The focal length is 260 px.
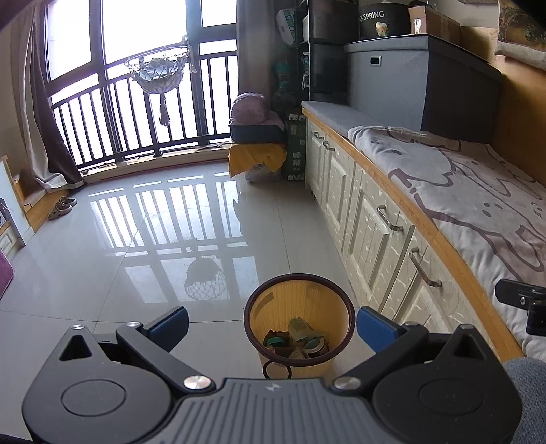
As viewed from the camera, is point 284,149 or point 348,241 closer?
point 348,241

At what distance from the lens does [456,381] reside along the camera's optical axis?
5.1cm

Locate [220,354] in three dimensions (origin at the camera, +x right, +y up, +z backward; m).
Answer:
(-0.165, -0.334, -0.755)

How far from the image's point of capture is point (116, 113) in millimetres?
1708

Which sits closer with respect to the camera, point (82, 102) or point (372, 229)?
point (372, 229)

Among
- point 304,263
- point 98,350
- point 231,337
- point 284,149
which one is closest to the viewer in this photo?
point 98,350

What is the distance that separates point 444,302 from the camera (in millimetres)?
370

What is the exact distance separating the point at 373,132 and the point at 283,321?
605 mm

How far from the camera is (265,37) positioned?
1.35 metres

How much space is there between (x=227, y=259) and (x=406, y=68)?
3.436 ft

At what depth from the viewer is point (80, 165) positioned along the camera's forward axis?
1.92 m

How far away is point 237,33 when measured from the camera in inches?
52.93

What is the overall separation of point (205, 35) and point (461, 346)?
7.405ft

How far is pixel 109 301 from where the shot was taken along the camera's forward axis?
0.92m

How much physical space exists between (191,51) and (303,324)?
208.6cm

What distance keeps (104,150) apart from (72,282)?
1548 mm

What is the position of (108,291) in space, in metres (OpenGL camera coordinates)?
(-0.732, -0.189, -0.955)

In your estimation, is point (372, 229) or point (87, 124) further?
point (87, 124)

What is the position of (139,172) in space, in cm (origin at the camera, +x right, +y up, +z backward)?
(-121.7, 70.4, -202.8)

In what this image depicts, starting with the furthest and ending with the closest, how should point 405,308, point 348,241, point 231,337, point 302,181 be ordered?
point 302,181 → point 348,241 → point 231,337 → point 405,308

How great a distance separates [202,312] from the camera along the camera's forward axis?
88.3 cm

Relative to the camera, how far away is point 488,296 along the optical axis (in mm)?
235

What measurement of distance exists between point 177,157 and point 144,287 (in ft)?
4.65
